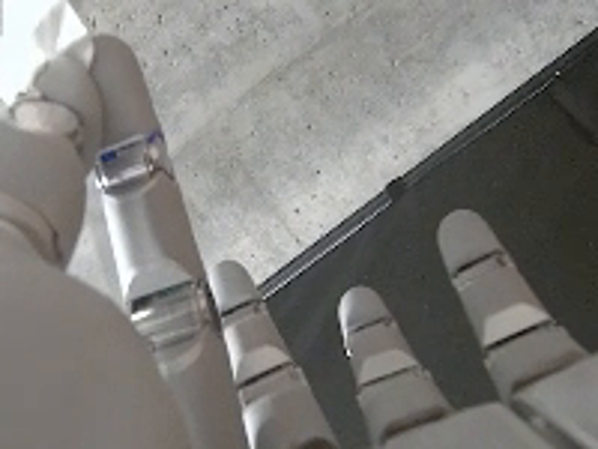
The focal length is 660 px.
Estimate the real-world distance between the spot at column 464, row 136 and the spot at column 596, row 237.
Answer:
28 centimeters
How far off is the spot at column 315, row 309 from whoever took this picture?
Answer:
90 centimeters
From this vantage point, how far off is the spot at column 596, row 237?
Answer:
69 centimeters
Taking depth into account, what's the distance between the spot at column 315, row 309 and the spot at column 449, row 40?
Answer:
38 centimeters
